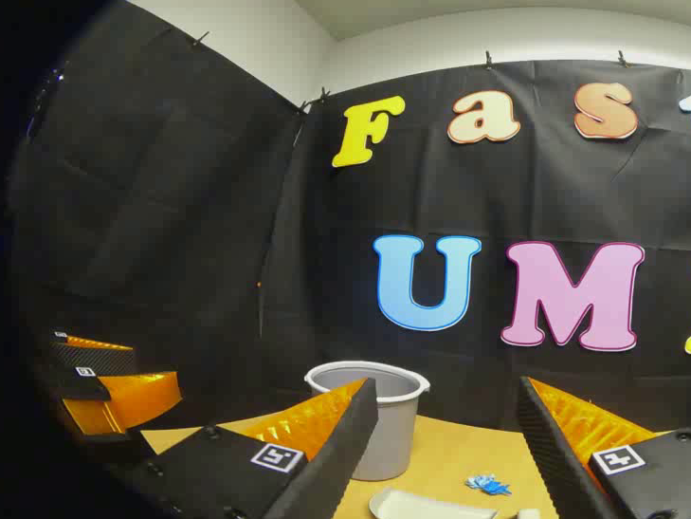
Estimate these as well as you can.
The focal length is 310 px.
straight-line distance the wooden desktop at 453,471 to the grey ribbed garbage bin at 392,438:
0.20 meters
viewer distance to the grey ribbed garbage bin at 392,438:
0.47 meters
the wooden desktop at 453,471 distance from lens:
0.48 meters
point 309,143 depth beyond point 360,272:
0.25 meters
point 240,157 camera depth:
1.04 meters
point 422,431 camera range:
0.70 meters
